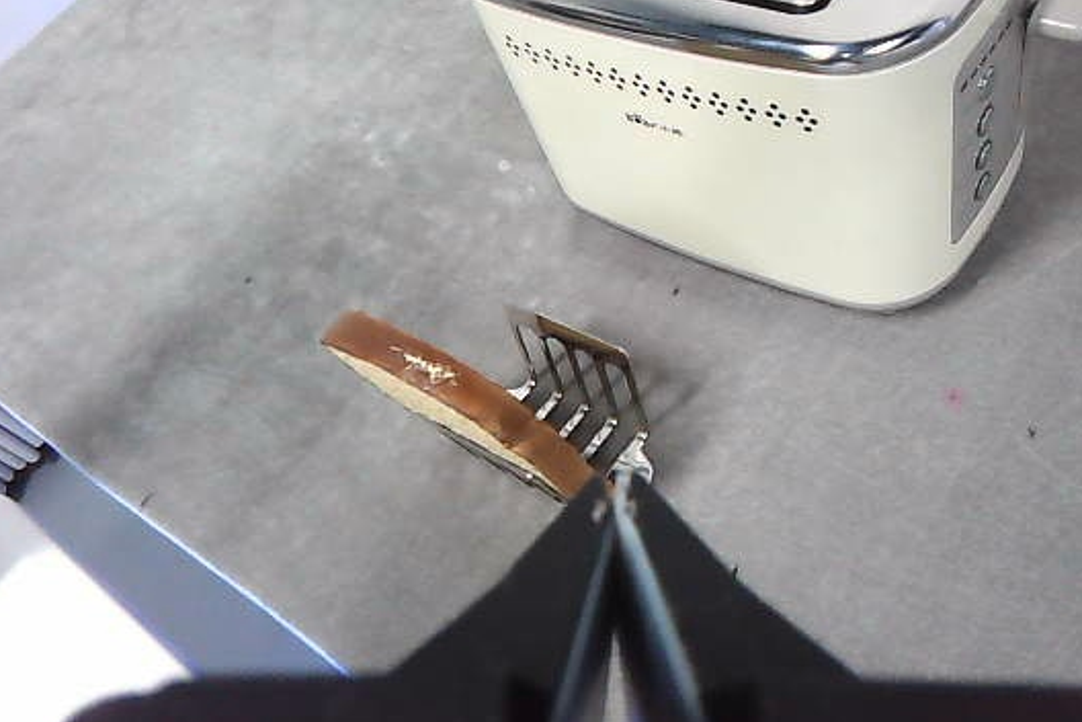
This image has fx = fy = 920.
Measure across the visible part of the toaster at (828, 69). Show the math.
Actual span ≈ 23.8 cm
Edge pixels: (505, 69), (1021, 69)
Apparent span = 1021 - 505 = 516 px
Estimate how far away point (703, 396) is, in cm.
47.7
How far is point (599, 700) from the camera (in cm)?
10.6
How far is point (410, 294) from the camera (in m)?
0.58
